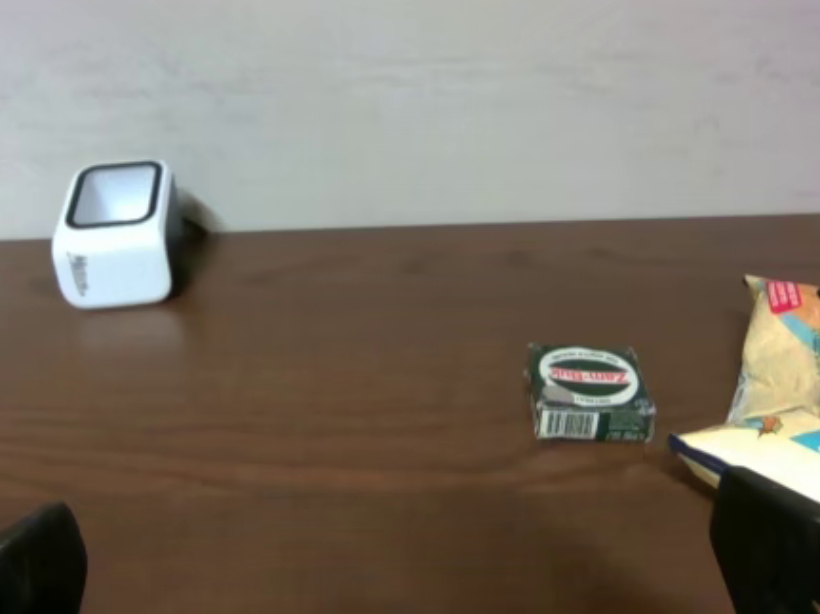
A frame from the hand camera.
[request] Tell me how wide the small dark green packet is. Round it. Tell me briefly.
[reply] Looks like 6 centimetres.
[request] Tell me the distance between the camera and the small dark green packet. Round it. Tell me briefly.
[reply] 34 centimetres, roughly.
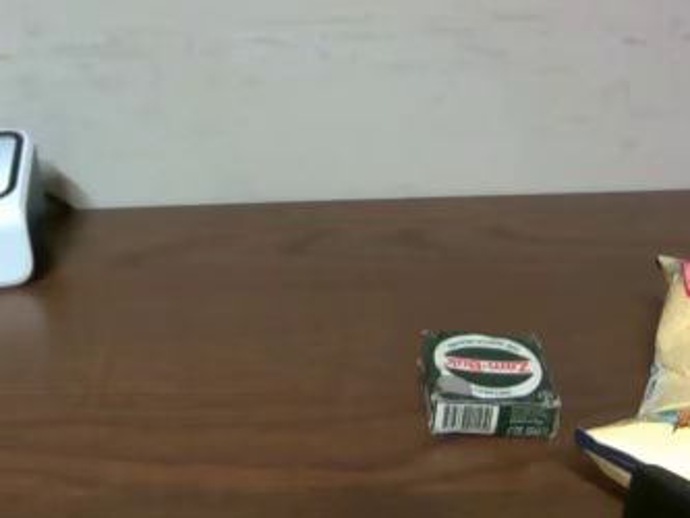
[request] Tell me the distance between the camera and the small dark green packet. Round it. Tell me briefly.
[reply] 34 centimetres, roughly.
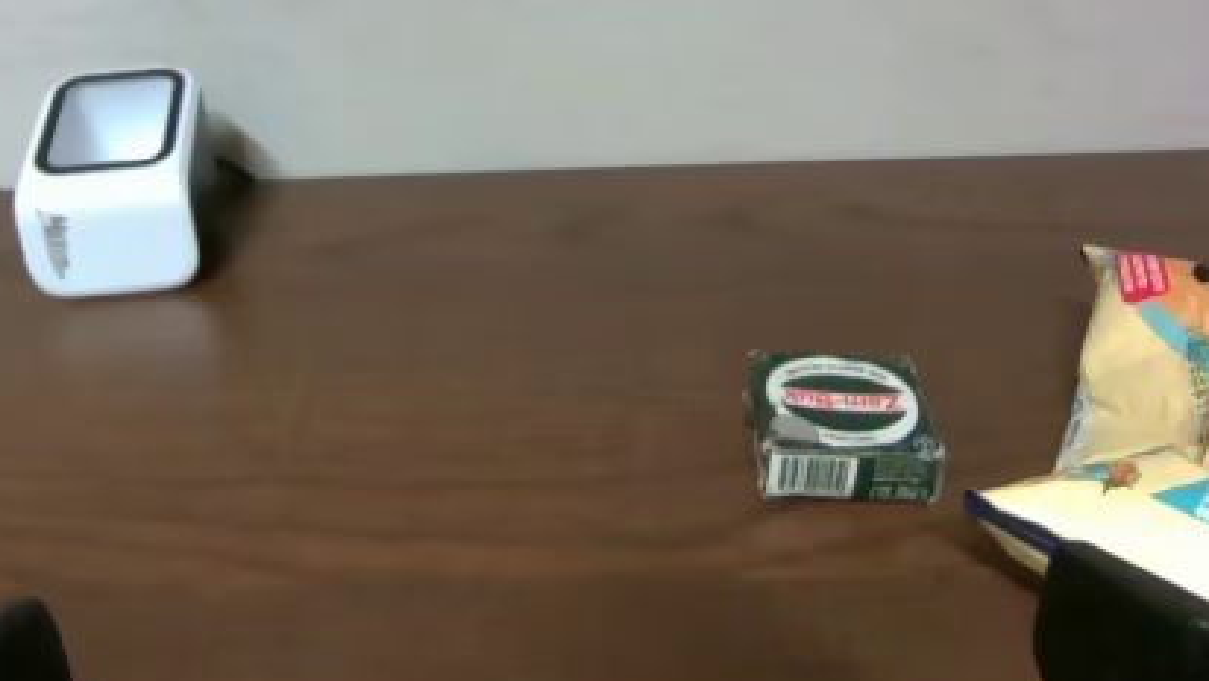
[request] Tell me the distance between the camera and the small dark green packet. Round it. Tell me briefly.
[reply] 34 centimetres, roughly.
